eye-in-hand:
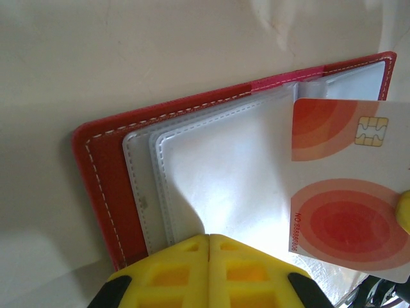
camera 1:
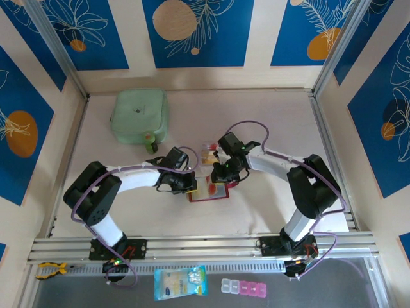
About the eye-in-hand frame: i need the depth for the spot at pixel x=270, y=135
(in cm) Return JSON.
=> {"estimate_cm": 9.5}
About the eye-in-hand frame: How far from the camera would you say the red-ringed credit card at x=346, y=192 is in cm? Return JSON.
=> {"estimate_cm": 10.2}
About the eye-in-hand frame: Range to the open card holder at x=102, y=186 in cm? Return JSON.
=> {"estimate_cm": 6.8}
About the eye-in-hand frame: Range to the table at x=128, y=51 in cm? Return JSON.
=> {"estimate_cm": 6.5}
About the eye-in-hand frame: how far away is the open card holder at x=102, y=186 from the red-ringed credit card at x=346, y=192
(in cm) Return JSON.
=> {"estimate_cm": 9.2}
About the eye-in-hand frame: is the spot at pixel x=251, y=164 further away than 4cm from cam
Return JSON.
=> {"estimate": true}
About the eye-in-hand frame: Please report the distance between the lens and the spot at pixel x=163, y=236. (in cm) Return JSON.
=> {"estimate_cm": 8.2}
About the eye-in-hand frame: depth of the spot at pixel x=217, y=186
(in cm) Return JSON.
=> {"estimate_cm": 8.7}
